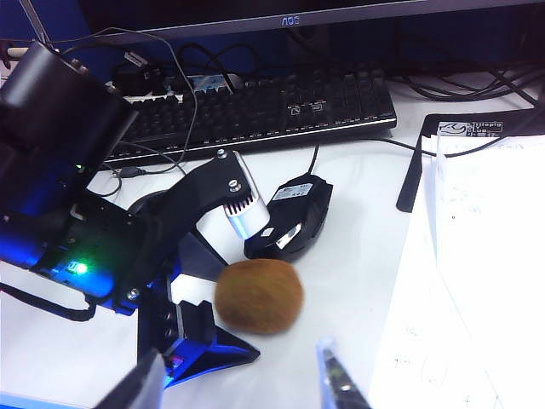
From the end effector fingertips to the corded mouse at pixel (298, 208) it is 0.259 metres.
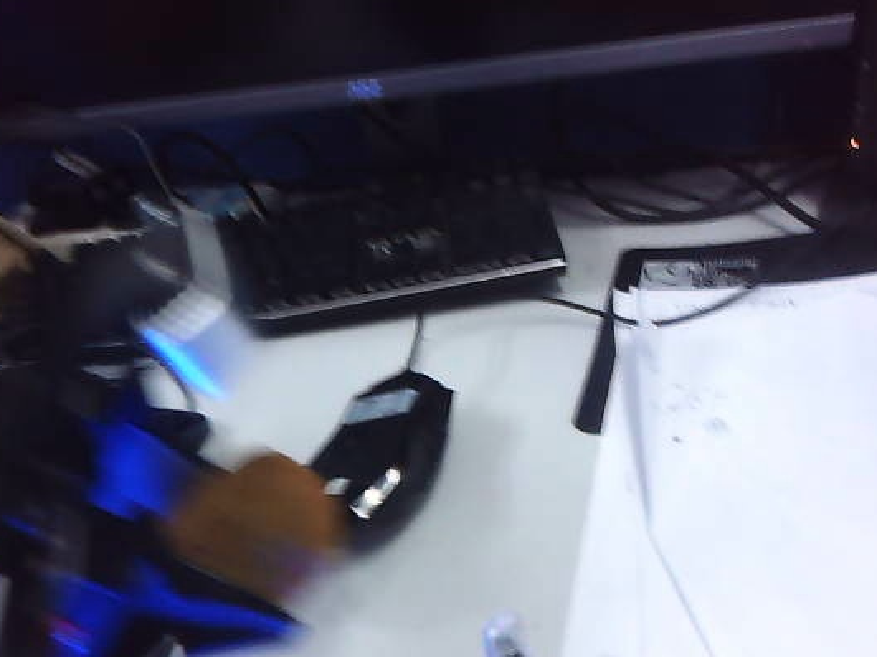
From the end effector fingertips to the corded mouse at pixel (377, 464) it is 0.257 metres.
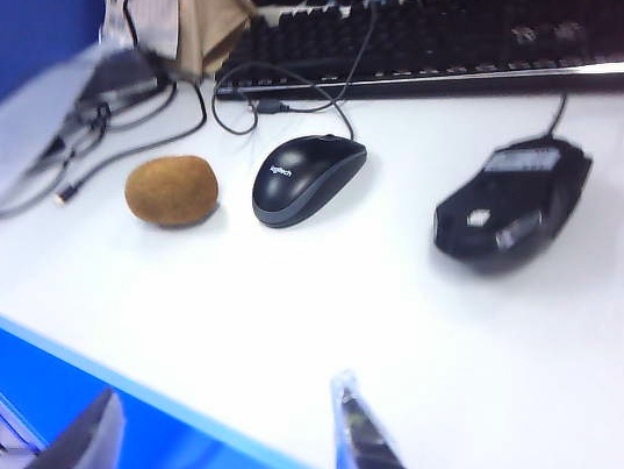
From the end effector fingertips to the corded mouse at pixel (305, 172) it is 0.296 metres.
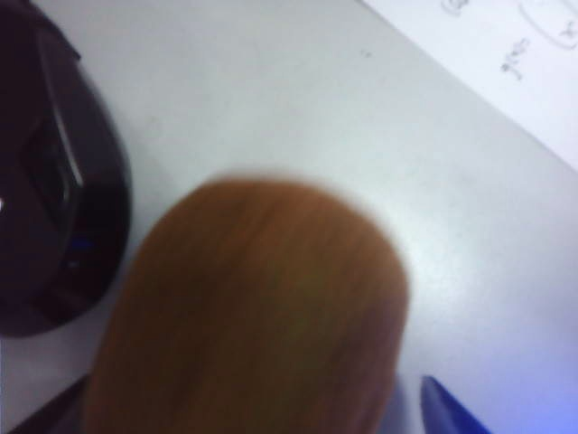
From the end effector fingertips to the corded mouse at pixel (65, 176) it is 0.059 metres.
